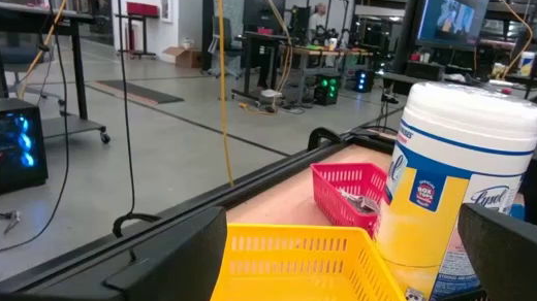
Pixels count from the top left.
How far above or below the gripper's pointing line does the yellow tray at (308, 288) sit in the in-hand camera, in centimeters? Answer in JSON. Positive means down.
Answer: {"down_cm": 17.6}
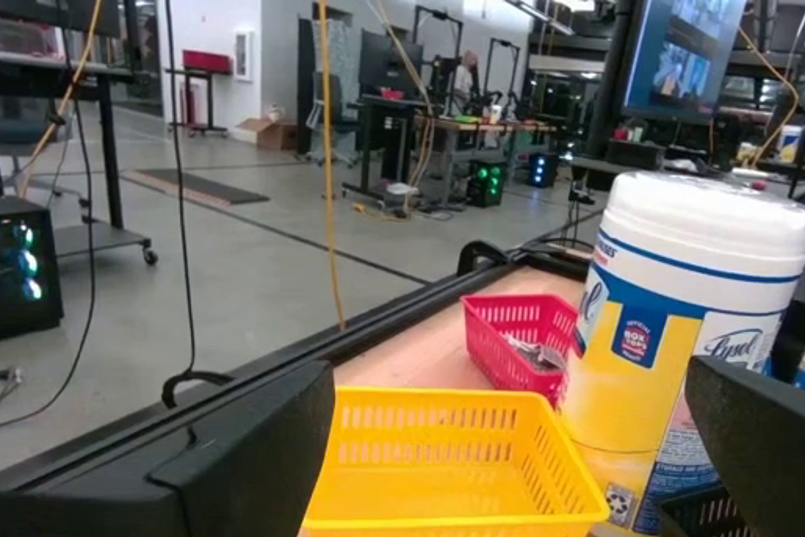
How far above or below the gripper's pointing line does the yellow tray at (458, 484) sit in the in-hand camera, in centimeters? Answer in JSON. Use signs: + is down.
Answer: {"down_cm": 17.6}
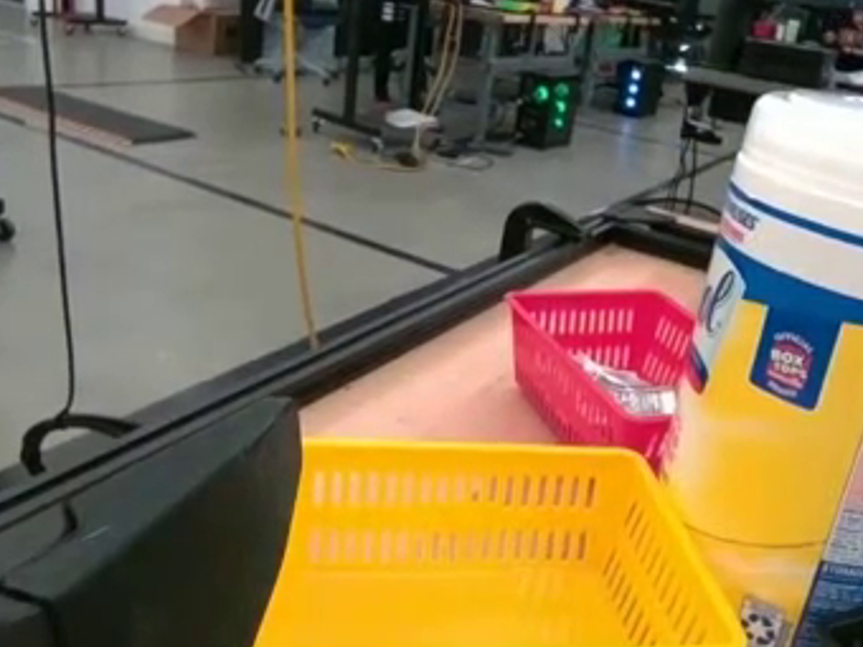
How far above or below the gripper's pointing line does the yellow tray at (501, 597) sit in the in-hand camera, in centimeters? Answer in JSON. Use signs: + is down.
Answer: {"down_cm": 18.0}
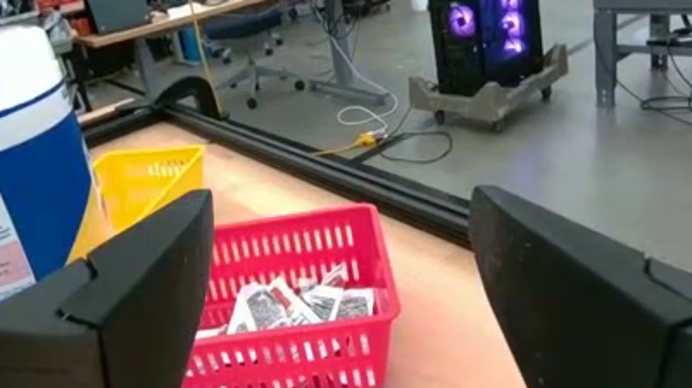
How far above or below the gripper's pointing line does the red tray at (311, 361) sit in the in-hand camera, in centimeters? Answer in JSON. Positive means down.
Answer: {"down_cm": 17.6}
